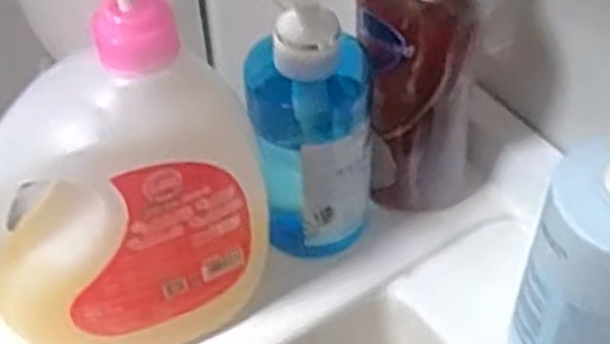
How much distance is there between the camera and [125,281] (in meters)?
0.43

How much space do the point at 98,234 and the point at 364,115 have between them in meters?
0.15

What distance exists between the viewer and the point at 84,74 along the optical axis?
1.248 feet

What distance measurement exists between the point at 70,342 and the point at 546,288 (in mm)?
241

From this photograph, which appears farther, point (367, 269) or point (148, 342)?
point (367, 269)

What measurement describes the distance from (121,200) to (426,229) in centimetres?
21.7

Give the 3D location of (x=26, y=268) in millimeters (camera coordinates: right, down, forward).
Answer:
(-135, 46, 425)

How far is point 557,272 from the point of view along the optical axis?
0.41 meters

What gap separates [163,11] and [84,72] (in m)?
0.05

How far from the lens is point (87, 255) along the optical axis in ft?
1.37

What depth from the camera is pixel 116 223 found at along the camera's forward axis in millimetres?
404

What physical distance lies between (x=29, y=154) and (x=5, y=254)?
6.6cm

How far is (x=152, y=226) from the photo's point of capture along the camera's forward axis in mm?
414

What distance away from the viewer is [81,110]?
1.229 feet

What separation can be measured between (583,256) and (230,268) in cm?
17.9

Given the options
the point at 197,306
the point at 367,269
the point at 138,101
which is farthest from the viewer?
the point at 367,269

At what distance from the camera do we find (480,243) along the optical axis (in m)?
0.54

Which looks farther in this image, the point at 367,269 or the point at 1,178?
the point at 367,269

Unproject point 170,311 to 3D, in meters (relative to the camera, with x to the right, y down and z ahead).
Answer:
(-0.071, 0.074, 0.462)

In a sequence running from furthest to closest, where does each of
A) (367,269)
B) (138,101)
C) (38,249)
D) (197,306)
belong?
(367,269) → (197,306) → (38,249) → (138,101)

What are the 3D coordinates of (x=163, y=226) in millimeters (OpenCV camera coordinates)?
(-67, 26, 417)

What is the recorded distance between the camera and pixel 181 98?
38.5cm

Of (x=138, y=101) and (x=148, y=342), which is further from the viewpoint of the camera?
(x=148, y=342)
